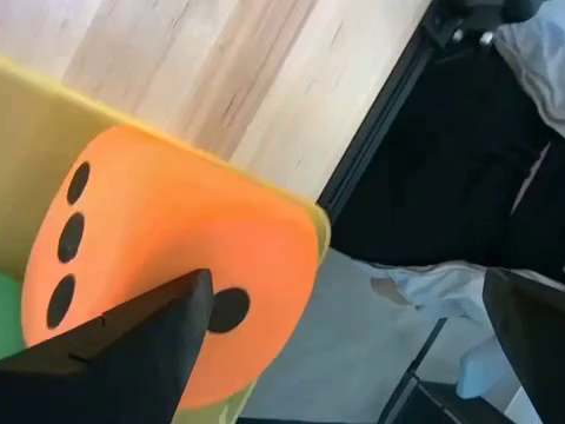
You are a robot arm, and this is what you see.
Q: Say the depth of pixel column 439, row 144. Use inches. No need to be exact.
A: About 21 in from the camera.
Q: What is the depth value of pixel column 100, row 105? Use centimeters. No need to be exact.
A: Maybe 17 cm.
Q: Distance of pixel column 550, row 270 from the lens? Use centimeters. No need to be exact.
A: 52 cm or so.
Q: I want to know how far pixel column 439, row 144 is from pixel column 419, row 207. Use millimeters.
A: That's roughly 96 mm.
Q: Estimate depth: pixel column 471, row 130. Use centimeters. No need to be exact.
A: Depth: 53 cm.
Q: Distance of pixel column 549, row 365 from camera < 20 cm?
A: Yes.
